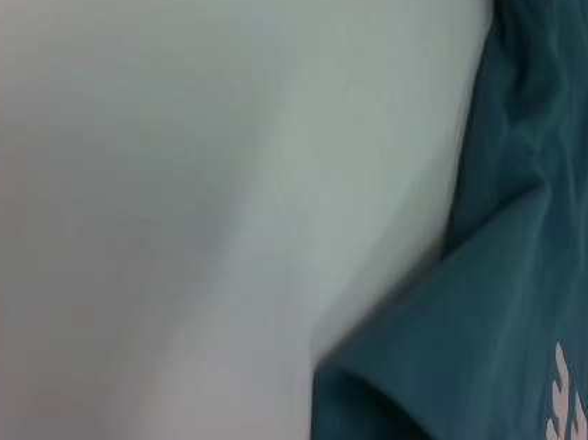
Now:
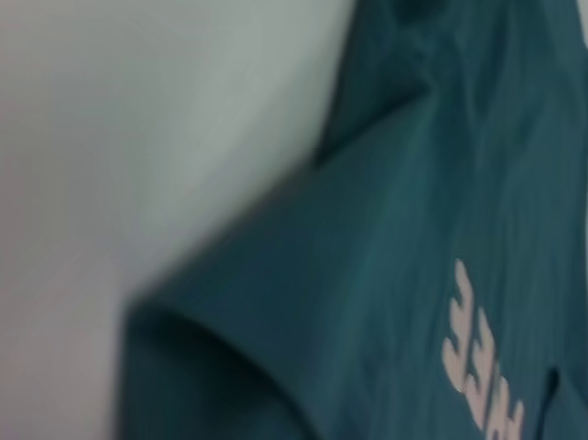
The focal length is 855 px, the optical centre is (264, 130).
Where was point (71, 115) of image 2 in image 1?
[278, 209]
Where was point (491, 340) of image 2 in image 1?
[585, 423]
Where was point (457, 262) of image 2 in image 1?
[557, 346]
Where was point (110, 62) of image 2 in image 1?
[303, 164]
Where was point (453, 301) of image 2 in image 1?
[554, 384]
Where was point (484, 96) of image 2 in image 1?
[576, 184]
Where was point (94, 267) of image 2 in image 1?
[293, 338]
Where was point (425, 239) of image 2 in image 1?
[532, 322]
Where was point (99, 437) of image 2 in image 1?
out of view
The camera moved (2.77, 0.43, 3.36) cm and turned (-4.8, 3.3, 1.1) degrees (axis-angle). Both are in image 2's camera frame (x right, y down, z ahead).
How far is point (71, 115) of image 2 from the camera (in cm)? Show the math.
Match in image 1: (278, 209)
Lens distortion: small
With the camera's turn undone = (278, 209) rotated by (4.8, -3.3, -1.1) degrees = (230, 137)
Disparity in x = 230 − 71 = 159 px
Pixels from centre = 230 − 264 = -34 px
Depth = (focal length × move right − pixels from centre × move ahead) / disparity = (855 × 2.77 − (-34) × 3.36) / 159 = (2368.35 − (-114.24)) / 159 = 2482.59 / 159 = 15.6 cm
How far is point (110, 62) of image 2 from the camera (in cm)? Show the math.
Match in image 1: (303, 164)
Lens distortion: small
With the camera's turn undone = (303, 164) rotated by (4.8, -3.3, -1.1) degrees = (254, 92)
Disparity in x = 254 − 110 = 144 px
Pixels from centre = 254 − 264 = -10 px
Depth = (focal length × move right − pixels from centre × move ahead) / disparity = (855 × 2.77 − (-10) × 3.36) / 144 = (2368.35 − (-33.6)) / 144 = 2401.95 / 144 = 16.7 cm
